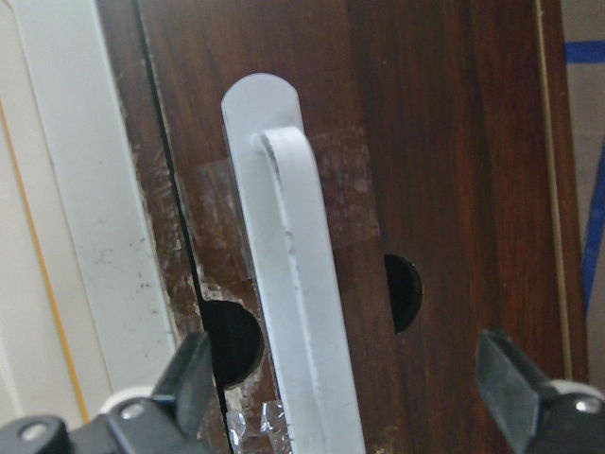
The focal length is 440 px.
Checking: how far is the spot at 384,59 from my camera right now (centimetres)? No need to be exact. Approximately 19 cm.
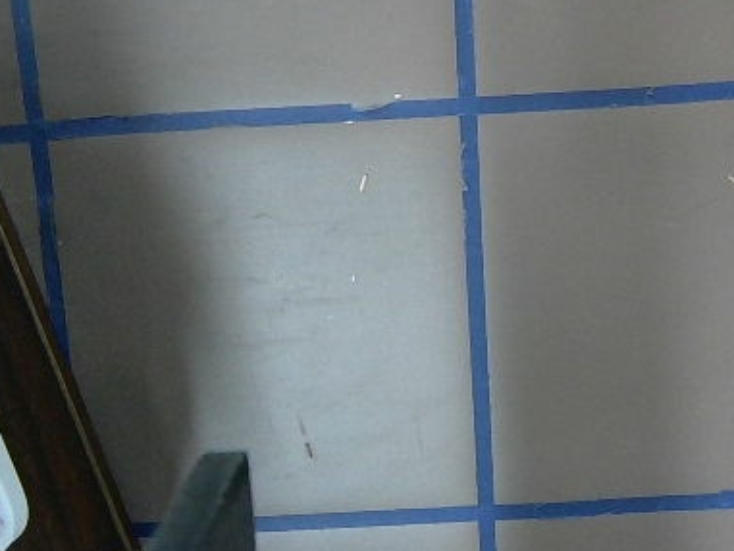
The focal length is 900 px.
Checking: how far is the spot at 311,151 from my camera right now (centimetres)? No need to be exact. Approximately 50 cm.
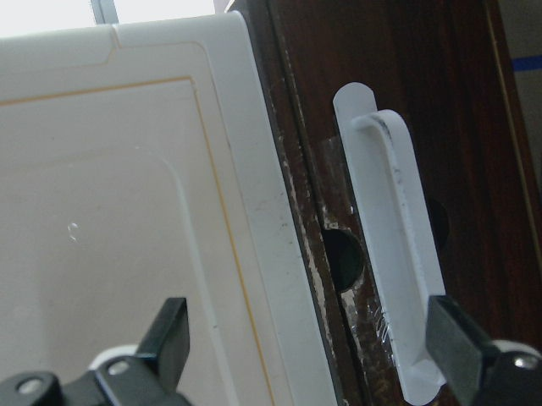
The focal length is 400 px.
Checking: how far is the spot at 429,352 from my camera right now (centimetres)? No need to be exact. Approximately 14 cm.
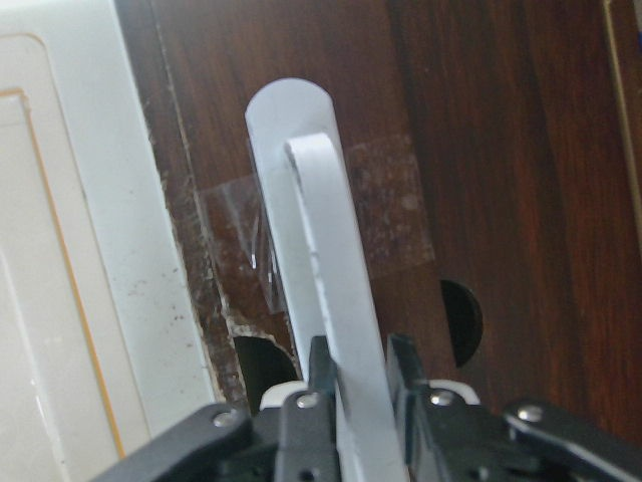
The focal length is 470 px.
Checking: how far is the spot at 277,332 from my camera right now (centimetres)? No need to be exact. Approximately 18 cm.
